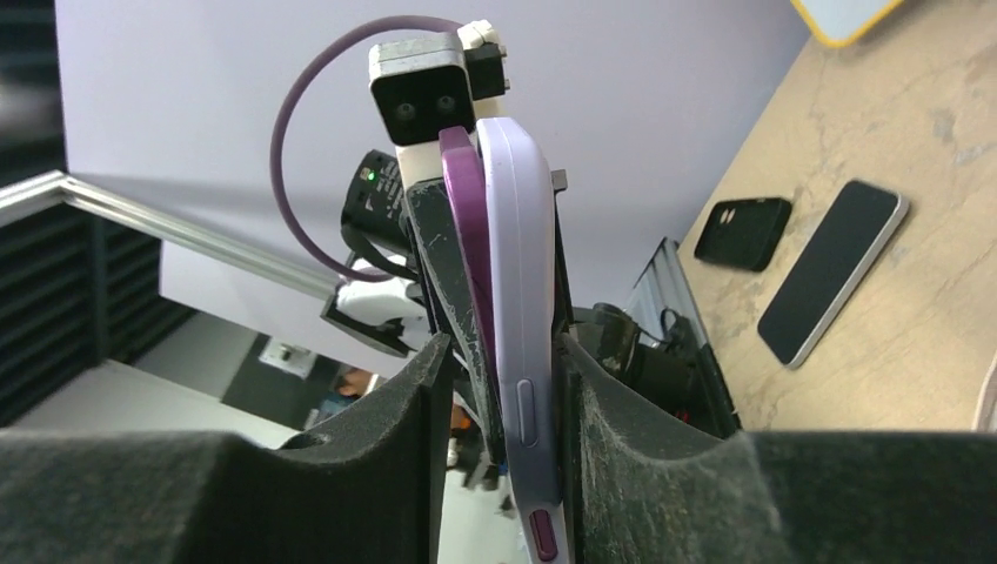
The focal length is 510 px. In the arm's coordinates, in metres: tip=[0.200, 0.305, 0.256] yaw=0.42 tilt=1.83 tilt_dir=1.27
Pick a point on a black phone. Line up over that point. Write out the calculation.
Black phone: pixel (867, 212)
Where the gripper would land: right of the image
Offset right in the image ≈ 0.138 m (as if seen from straight overhead; perspective puts the point's pixel left of the landing spot)
Offset up in the image ≈ 0.223 m
Image right, in the arm's axes = (cos(yaw), sin(yaw)) = (cos(0.42), sin(0.42)) = (0.913, 0.408)
Image up, in the arm's axes = (-sin(yaw), cos(yaw)) = (-0.408, 0.913)
Move = offset right × image right + offset up × image up = 0.138 × (0.913, 0.408) + 0.223 × (-0.408, 0.913) = (0.035, 0.260) m
New position = tip + move = (0.200, 0.305) + (0.035, 0.260) = (0.235, 0.565) m
Distance to move = √(0.035² + 0.260²) = 0.262 m
Lined up before the move (within 0.02 m)? 0.262 ≥ 0.02, so no
